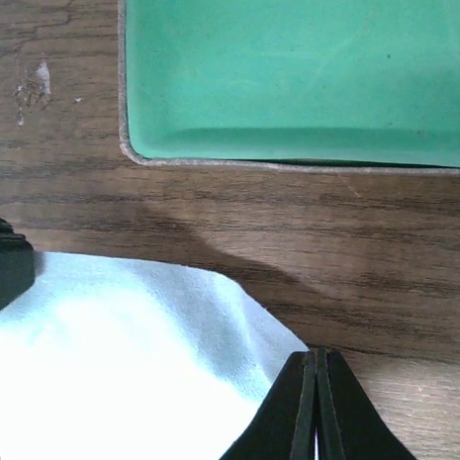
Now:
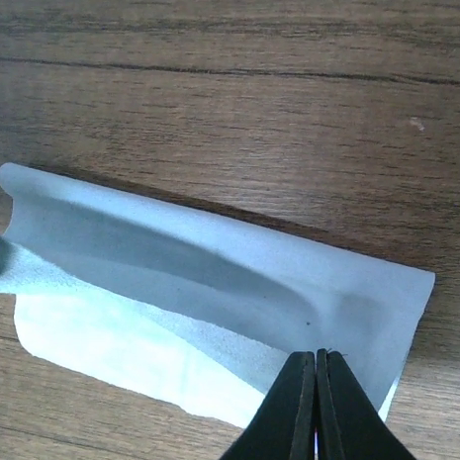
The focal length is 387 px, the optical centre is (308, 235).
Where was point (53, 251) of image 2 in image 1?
out of view
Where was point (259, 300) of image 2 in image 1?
out of view
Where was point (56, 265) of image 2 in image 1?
out of view
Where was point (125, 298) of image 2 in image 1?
out of view
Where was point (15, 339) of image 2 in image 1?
out of view
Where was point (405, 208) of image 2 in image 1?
hidden
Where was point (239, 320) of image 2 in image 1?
out of view
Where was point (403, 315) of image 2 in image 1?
out of view
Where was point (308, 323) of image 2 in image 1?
out of view
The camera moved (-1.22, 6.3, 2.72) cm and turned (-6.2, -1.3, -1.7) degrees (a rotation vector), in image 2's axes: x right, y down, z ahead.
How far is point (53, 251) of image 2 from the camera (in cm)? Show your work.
Same point in image 1: out of view, so can't triangulate
Depth ≈ 12.1 cm
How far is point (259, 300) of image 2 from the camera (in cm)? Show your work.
Same point in image 1: out of view, so can't triangulate
Depth ≈ 11.4 cm
